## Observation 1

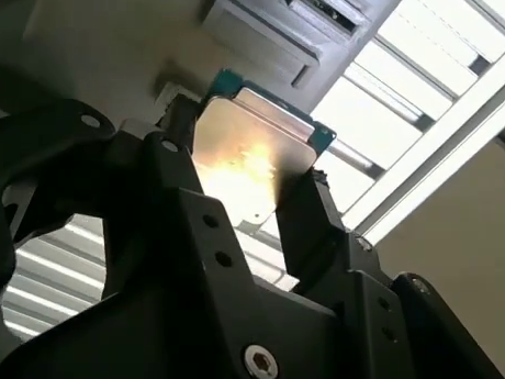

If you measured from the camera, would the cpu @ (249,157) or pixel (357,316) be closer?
pixel (357,316)
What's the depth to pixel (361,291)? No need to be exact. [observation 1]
4 in
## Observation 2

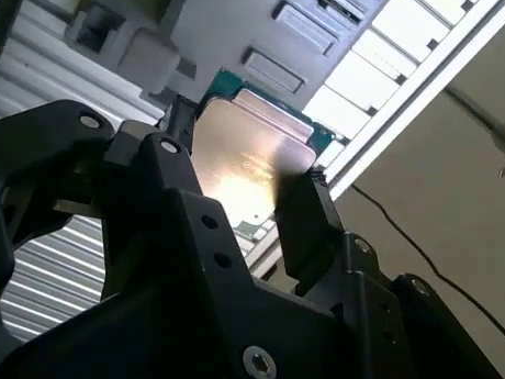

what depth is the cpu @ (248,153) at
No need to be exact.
6 in
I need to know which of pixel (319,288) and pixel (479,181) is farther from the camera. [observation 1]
pixel (479,181)
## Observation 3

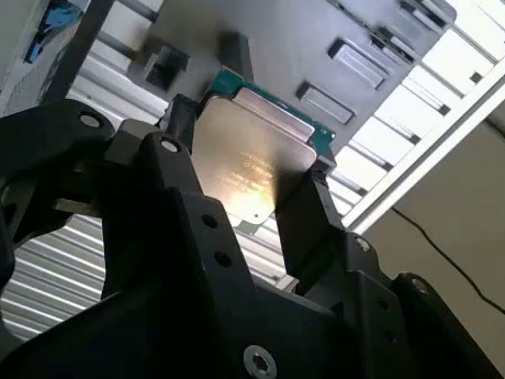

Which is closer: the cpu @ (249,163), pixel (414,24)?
the cpu @ (249,163)
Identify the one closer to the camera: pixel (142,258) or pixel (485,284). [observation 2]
pixel (142,258)
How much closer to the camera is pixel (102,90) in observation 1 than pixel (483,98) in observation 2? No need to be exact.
44 in
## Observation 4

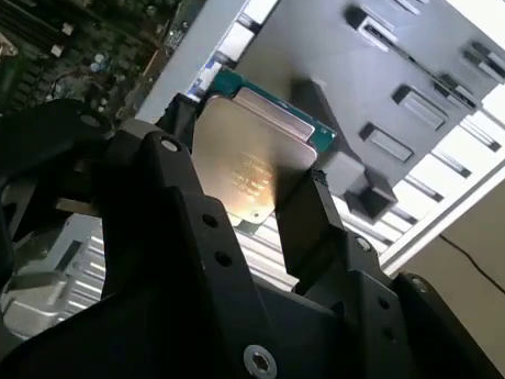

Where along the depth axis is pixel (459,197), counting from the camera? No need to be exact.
20 in
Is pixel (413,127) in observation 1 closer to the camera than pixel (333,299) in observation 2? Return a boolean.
false
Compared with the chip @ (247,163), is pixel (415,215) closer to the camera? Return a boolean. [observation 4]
false
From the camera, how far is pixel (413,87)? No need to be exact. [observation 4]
16 in
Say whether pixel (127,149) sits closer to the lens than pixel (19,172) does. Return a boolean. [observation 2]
false
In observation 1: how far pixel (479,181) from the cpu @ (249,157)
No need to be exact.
51 in
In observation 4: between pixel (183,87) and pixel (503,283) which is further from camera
pixel (503,283)
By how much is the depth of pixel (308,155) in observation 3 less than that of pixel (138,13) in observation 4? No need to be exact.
8 in
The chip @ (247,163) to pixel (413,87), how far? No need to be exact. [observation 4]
13 in
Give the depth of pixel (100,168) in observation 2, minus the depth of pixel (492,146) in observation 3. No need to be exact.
-52 in
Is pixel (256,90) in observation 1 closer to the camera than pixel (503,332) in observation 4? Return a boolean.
true
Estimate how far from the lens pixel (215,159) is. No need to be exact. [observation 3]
5 in
